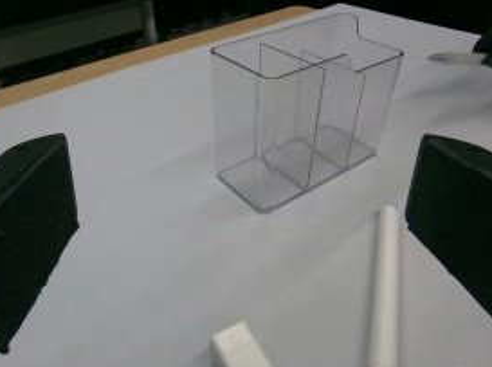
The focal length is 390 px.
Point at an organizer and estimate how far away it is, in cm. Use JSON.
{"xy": [303, 76], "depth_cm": 22.4}
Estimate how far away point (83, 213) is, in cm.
28.4
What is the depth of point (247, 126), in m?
0.246
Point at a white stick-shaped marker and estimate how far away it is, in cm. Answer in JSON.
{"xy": [382, 339], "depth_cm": 18.8}
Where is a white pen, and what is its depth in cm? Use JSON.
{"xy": [455, 58], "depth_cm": 36.4}
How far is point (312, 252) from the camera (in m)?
0.246
